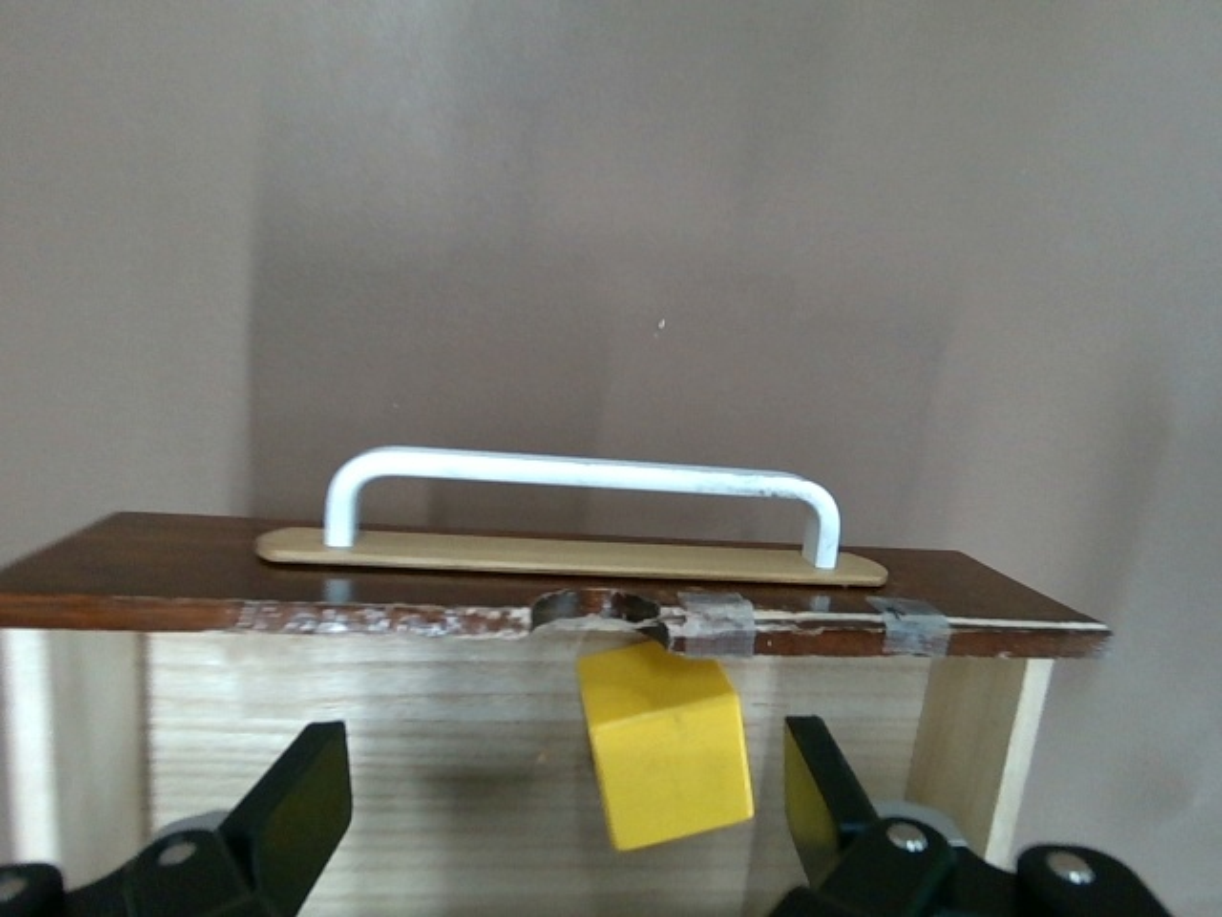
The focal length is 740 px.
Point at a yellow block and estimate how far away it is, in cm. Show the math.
Pixel: (663, 715)
Endpoints: (595, 754), (741, 725)
Apparent size = √((741 − 595)² + (754 − 725)²) = 149 px
Physical size ≈ 4.6 cm
Distance = focal length × physical size ÷ apparent size = 740 × 4.6 ÷ 149 = 22.8 cm
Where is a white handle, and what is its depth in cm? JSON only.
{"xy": [392, 459], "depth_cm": 22.1}
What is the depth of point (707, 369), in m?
0.379
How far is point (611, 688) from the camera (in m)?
0.242
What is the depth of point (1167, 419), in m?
0.429
